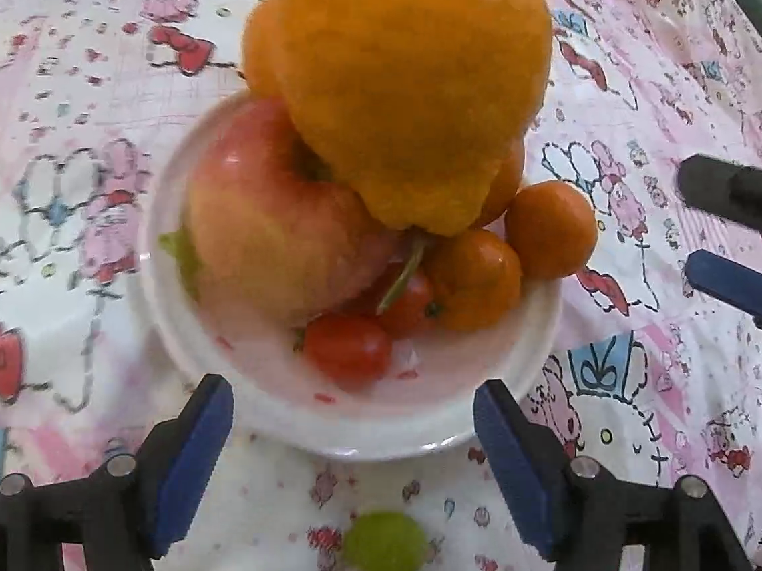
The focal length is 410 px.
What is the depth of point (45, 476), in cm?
11.7
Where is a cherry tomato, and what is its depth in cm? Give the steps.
Position in the image: (350, 350)
Endpoints: (302, 348), (390, 356)
Size in pixels = √((390 − 302)² + (356 − 348)²) = 88 px
Real size ≈ 3.4 cm
Depth = focal length × real size / size in pixels = 410 × 3.4 / 88 = 15.8 cm
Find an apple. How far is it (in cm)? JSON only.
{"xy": [280, 233], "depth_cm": 12.1}
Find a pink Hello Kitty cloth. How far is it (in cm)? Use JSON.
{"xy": [9, 348], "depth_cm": 12.8}
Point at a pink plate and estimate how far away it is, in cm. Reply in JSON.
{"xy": [417, 411], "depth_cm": 15.8}
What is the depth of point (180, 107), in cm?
20.2
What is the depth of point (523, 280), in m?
0.183
